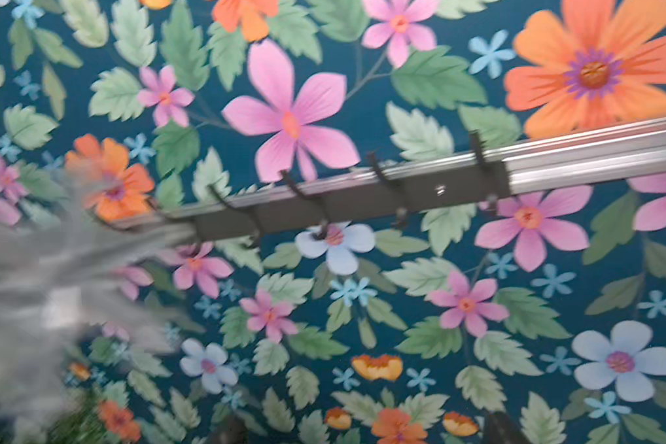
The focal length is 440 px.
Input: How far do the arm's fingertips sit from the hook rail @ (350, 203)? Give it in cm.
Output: 29.1
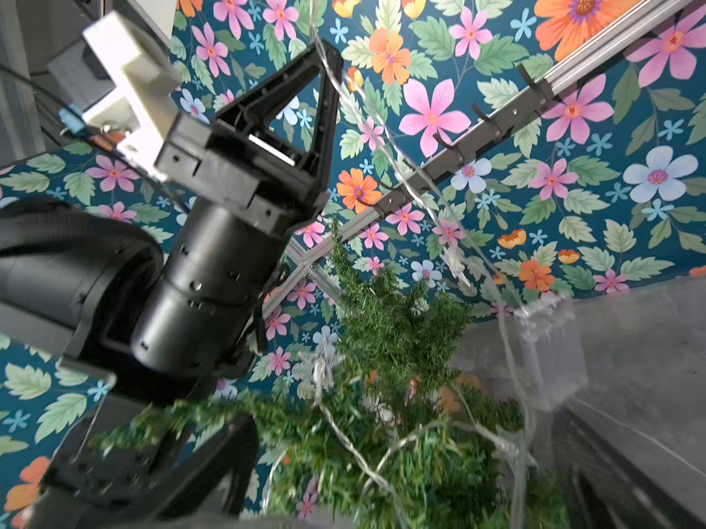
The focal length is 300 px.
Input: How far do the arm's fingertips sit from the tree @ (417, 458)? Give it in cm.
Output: 11.9
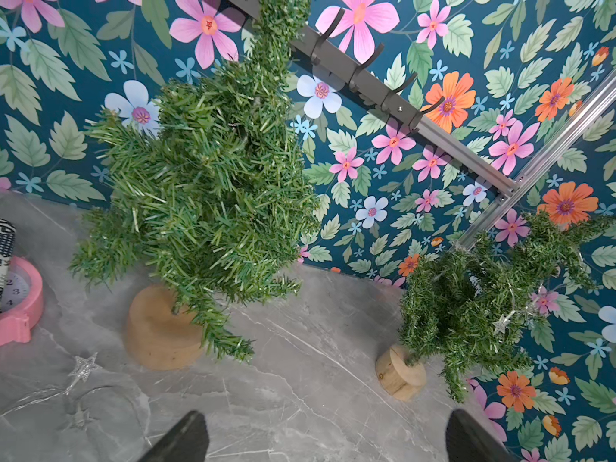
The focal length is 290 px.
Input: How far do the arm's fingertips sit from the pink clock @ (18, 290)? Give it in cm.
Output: 42.9
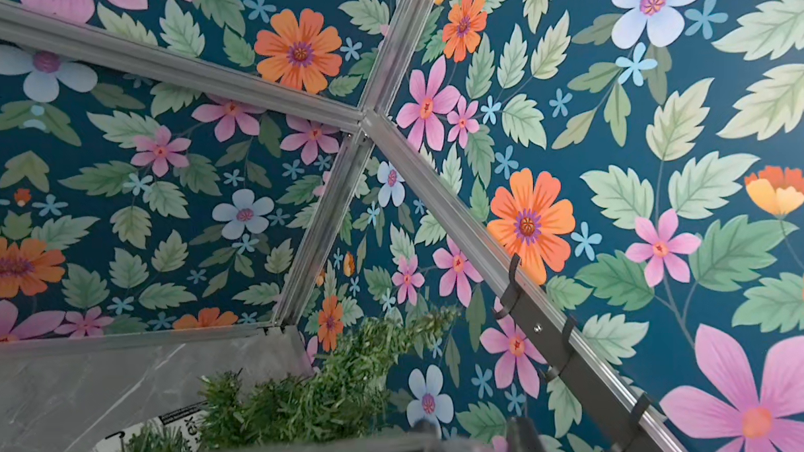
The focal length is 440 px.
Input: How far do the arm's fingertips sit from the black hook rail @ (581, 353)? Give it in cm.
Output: 33.6
